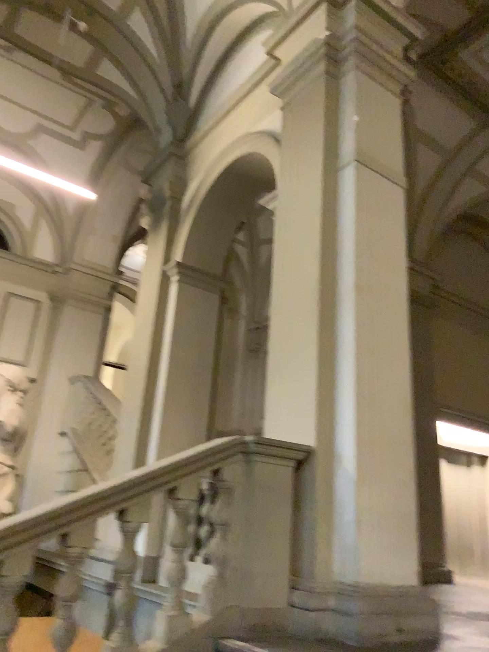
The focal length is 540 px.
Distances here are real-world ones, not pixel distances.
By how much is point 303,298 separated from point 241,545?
1664mm

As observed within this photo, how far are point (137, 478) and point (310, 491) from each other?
111 centimetres

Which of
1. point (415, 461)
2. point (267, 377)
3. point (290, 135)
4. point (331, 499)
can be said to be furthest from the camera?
point (290, 135)

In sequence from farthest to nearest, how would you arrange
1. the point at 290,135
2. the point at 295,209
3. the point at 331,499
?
the point at 290,135 → the point at 295,209 → the point at 331,499

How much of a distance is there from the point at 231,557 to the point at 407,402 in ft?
5.12

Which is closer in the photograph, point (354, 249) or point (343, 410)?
point (343, 410)

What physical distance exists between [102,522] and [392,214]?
2944 millimetres

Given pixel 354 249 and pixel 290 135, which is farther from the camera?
pixel 290 135

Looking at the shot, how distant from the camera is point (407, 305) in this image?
3926 mm

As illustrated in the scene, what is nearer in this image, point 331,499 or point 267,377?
point 331,499

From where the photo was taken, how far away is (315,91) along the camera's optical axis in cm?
441

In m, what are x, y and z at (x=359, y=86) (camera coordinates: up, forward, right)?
(1.89, 4.34, 0.90)

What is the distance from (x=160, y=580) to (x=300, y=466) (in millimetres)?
1038

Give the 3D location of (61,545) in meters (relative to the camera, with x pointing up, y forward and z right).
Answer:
(-1.04, 2.57, -0.87)

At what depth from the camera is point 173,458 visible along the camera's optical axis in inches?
116

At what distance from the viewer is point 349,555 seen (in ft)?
10.3

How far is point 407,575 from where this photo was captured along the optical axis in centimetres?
332

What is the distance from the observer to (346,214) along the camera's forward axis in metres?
3.87

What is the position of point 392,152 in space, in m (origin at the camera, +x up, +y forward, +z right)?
(1.34, 4.25, 1.14)

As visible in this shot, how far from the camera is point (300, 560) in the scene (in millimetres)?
3158

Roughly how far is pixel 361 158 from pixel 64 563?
3.36 m

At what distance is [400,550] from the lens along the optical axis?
3.34 metres

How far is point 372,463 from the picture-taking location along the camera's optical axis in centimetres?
338
